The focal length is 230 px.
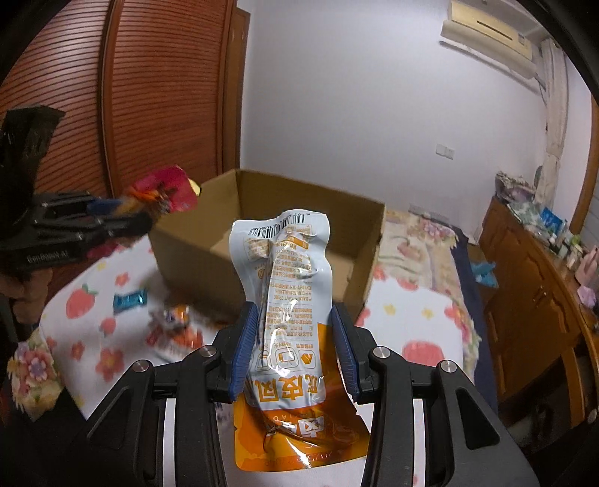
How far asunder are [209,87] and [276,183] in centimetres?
100.6

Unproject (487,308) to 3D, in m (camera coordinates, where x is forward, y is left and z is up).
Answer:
(1.240, -1.467, -0.452)

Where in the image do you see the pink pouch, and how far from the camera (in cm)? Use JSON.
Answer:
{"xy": [169, 191], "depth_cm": 15.9}

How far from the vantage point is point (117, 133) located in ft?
2.033

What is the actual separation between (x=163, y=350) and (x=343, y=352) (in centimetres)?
26.7

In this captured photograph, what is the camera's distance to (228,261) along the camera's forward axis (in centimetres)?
22.8

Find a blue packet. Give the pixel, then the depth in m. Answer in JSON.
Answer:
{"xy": [129, 300], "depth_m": 0.292}

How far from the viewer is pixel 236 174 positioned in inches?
17.91

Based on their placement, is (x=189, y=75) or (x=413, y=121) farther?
(x=413, y=121)

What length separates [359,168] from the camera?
6.428ft

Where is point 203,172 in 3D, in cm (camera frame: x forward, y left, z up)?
(119.6, 51.5, 43.0)

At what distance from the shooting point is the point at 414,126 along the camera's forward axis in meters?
1.543

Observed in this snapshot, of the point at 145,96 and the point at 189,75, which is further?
the point at 189,75

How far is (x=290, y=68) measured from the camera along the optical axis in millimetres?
1649

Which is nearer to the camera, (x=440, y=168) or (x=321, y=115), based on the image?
(x=440, y=168)

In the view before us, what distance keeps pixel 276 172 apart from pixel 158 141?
1.578 metres

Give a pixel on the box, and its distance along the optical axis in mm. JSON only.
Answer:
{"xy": [355, 228], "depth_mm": 410}

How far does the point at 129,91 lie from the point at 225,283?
0.927 m

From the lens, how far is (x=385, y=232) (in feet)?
3.746

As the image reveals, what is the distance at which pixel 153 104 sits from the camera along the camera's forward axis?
0.716 m
